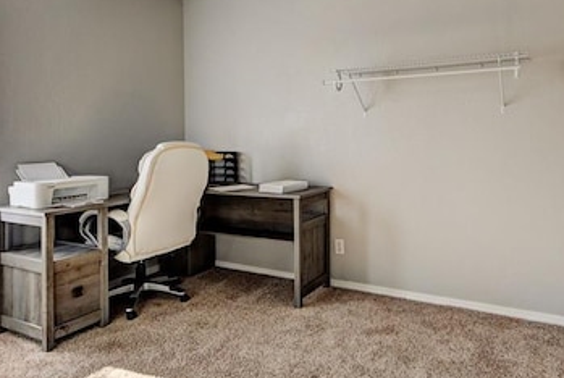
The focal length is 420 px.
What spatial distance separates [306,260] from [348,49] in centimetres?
158

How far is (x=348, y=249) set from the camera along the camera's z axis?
10.5 feet

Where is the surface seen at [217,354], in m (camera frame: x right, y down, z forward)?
(-0.31, 0.86, 2.39)

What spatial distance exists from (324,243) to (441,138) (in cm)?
119

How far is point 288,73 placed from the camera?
3.35 meters

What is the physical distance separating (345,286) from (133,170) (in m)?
1.98

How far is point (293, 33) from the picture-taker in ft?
10.7

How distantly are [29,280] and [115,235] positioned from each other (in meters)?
0.63

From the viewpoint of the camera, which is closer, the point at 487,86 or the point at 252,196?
the point at 487,86

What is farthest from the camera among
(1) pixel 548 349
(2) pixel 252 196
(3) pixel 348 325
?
(2) pixel 252 196

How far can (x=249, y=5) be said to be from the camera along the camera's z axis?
350 centimetres

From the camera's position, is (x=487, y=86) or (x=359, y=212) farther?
(x=359, y=212)

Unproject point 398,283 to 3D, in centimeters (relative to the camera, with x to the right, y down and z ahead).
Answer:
(86, 66, 300)

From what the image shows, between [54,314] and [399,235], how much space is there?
2.14 metres

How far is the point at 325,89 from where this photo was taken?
125 inches

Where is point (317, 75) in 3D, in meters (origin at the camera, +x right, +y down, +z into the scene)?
(0.30, -0.91, 3.20)

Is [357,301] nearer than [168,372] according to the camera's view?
No

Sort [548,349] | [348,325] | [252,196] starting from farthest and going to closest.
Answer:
[252,196] → [348,325] → [548,349]

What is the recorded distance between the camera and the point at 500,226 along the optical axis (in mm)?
2540

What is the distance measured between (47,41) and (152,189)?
4.30ft

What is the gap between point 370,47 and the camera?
9.55 ft

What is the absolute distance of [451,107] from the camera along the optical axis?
103 inches

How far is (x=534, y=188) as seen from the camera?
94.4 inches
